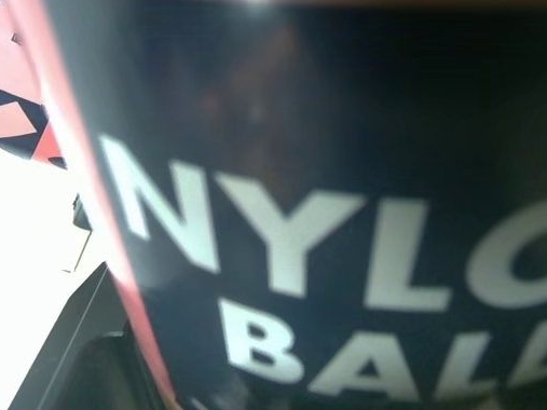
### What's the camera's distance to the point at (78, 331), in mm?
62 millimeters or so.

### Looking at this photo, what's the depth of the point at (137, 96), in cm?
About 4.1 centimeters from the camera.

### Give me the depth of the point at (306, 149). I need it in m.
The camera is 0.039 meters from the point at (306, 149).

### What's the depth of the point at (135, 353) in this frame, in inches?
Looks like 2.6 inches.

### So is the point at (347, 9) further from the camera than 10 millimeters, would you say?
yes

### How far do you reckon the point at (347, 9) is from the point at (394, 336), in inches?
Roughly 1.5 inches.

